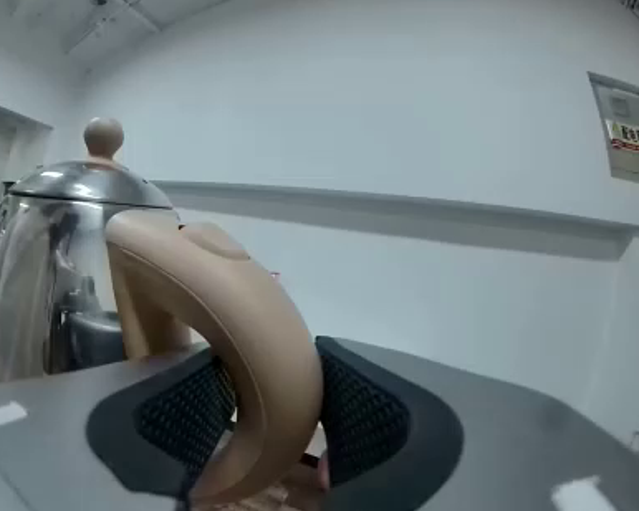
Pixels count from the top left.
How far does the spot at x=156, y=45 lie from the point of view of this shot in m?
Estimated at 1.50 metres.

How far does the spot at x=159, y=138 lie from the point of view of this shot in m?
Estimated at 1.38 metres.

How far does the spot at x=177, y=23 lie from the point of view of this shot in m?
Estimated at 1.45 metres.

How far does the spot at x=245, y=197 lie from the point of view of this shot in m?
Estimated at 1.36 metres.

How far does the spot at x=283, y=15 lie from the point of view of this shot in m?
Estimated at 1.17 metres.

